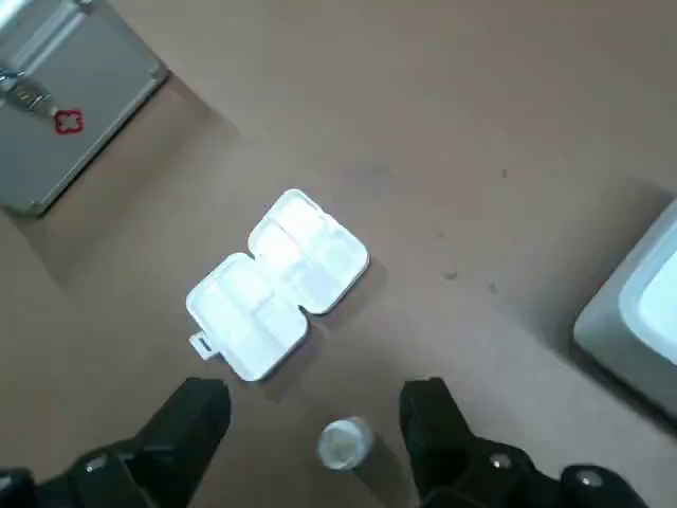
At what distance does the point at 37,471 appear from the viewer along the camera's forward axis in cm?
40.2

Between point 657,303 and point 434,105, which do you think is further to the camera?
point 434,105

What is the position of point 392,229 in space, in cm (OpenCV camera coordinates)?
(4.6, -2.6, 37.1)

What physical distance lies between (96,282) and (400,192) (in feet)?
1.129

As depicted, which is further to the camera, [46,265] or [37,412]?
[46,265]

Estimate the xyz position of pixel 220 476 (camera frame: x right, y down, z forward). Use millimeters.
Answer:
(-105, 189, 350)

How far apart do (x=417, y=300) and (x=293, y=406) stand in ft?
0.459

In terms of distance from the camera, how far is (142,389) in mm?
396

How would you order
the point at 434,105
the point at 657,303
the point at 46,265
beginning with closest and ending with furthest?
the point at 657,303, the point at 434,105, the point at 46,265

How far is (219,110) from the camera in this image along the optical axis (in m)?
0.470

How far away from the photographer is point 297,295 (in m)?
0.362

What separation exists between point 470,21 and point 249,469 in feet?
1.550

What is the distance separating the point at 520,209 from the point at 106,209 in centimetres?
44.8

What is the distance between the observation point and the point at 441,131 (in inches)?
15.16

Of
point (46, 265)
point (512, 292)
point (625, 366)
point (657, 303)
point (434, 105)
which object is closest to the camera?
point (657, 303)

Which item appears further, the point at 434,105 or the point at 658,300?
the point at 434,105

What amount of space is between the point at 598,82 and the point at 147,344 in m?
0.488

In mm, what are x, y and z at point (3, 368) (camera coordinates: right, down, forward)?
(-376, 123, 452)

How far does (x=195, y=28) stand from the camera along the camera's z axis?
1.711 feet

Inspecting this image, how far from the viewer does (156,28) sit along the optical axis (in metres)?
0.543

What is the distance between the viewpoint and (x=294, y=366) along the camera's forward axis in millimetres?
360

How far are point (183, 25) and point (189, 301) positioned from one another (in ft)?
1.244

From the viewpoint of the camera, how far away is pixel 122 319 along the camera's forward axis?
426mm
